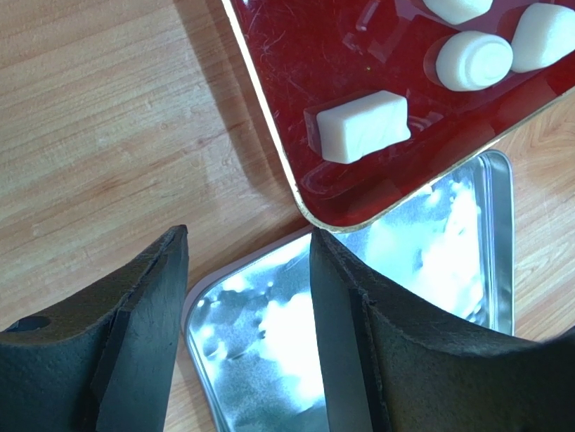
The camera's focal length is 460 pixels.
> Is it a move to the right to line the TCP up with the red tray at (339,32)? (yes/no)
Yes
> How far in the gripper's pointing direction does the red tray at (339,32) lie beyond the fingertips in cm? Leave out the unit.
8.1
